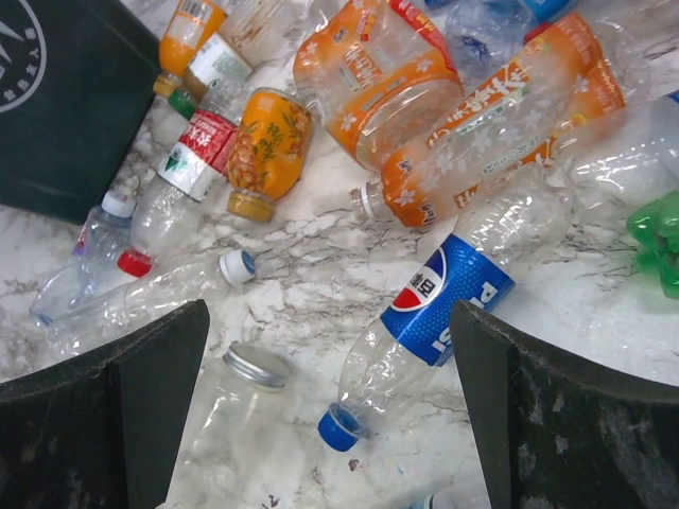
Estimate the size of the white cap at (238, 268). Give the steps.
Physical size ≈ 3.0 cm
Edge pixels: (230, 252), (245, 281)
Apparent size = √((245 - 230)² + (281 - 252)²) = 33 px
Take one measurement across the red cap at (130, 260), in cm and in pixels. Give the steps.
Physical size ≈ 3.0 cm
Edge pixels: (121, 256), (148, 270)
Apparent size = √((148 - 121)² + (270 - 256)²) = 30 px
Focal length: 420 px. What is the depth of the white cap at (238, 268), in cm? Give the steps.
Distance = focal length · physical size / apparent size = 420 · 3.0 / 33 = 38.2 cm
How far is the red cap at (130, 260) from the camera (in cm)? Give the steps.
Distance = focal length · physical size / apparent size = 420 · 3.0 / 30 = 42.0 cm
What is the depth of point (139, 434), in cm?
10.1
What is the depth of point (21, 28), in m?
0.391
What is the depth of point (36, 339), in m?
0.522
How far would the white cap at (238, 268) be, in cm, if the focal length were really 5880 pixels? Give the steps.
Distance = focal length · physical size / apparent size = 5880 · 3.0 / 33 = 534.5 cm
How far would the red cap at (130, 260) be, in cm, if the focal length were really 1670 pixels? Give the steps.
Distance = focal length · physical size / apparent size = 1670 · 3.0 / 30 = 167.0 cm
